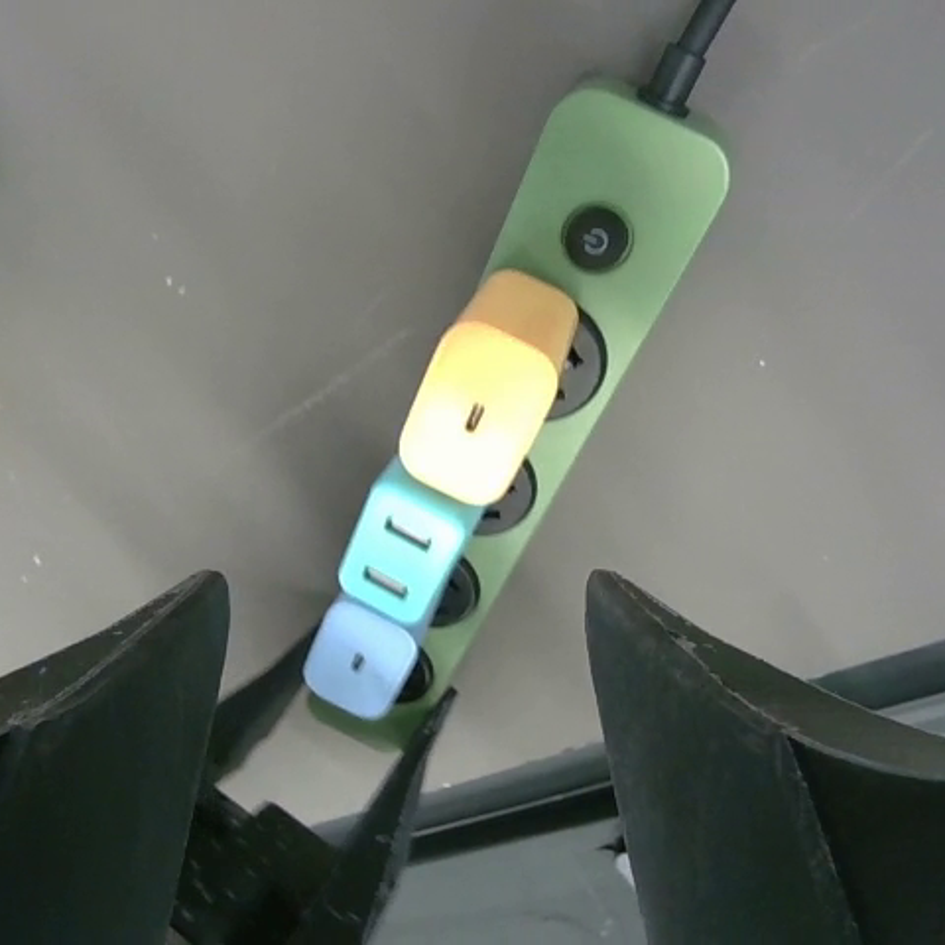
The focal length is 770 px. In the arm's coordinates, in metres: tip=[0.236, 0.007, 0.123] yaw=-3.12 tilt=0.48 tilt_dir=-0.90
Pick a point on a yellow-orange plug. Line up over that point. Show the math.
Yellow-orange plug: at (493, 375)
Going straight down, the gripper lands at: (458, 487)
Offset right in the picture ≈ 0.007 m
Offset up in the picture ≈ 0.030 m
Picture right, in the arm's axes = (cos(yaw), sin(yaw)) = (cos(-3.12), sin(-3.12)) = (-1.000, -0.022)
Picture up, in the arm's axes = (-sin(yaw), cos(yaw)) = (0.022, -1.000)
Move = offset right × picture right + offset up × picture up = 0.007 × (-1.000, -0.022) + 0.030 × (0.022, -1.000) = (-0.006, -0.030) m
Target = tip + move = (0.236, 0.007) + (-0.006, -0.030) = (0.230, -0.023) m
Length of the move = √((-0.006)² + (-0.030)²) = 0.031 m
Lined up before moving (within 0.02 m)? 0.031 ≥ 0.02, so no
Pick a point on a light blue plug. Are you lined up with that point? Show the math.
Light blue plug: at (410, 540)
Going straight down, the gripper lands at: (458, 487)
Offset right in the picture ≈ -0.012 m
Offset up in the picture ≈ -0.018 m
Picture right, in the arm's axes = (cos(yaw), sin(yaw)) = (cos(-3.12), sin(-3.12)) = (-1.000, -0.022)
Picture up, in the arm's axes = (-sin(yaw), cos(yaw)) = (0.022, -1.000)
Move = offset right × picture right + offset up × picture up = -0.012 × (-1.000, -0.022) + (-0.018) × (0.022, -1.000) = (0.012, 0.018) m
Target = tip + move = (0.236, 0.007) + (0.012, 0.018) = (0.248, 0.025) m
Length of the move = √(0.012² + 0.018²) = 0.022 m
Lined up (within 0.02 m)? 0.022 ≥ 0.02, so no
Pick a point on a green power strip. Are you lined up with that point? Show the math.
Green power strip: at (611, 156)
Going straight down, the gripper lands at: (458, 487)
Offset right in the picture ≈ 0.024 m
Offset up in the picture ≈ 0.070 m
Picture right, in the arm's axes = (cos(yaw), sin(yaw)) = (cos(-3.12), sin(-3.12)) = (-1.000, -0.022)
Picture up, in the arm's axes = (-sin(yaw), cos(yaw)) = (0.022, -1.000)
Move = offset right × picture right + offset up × picture up = 0.024 × (-1.000, -0.022) + 0.070 × (0.022, -1.000) = (-0.022, -0.071) m
Target = tip + move = (0.236, 0.007) + (-0.022, -0.071) = (0.214, -0.064) m
Length of the move = √((-0.022)² + (-0.071)²) = 0.074 m
Lined up (within 0.02 m)? 0.074 ≥ 0.02, so no
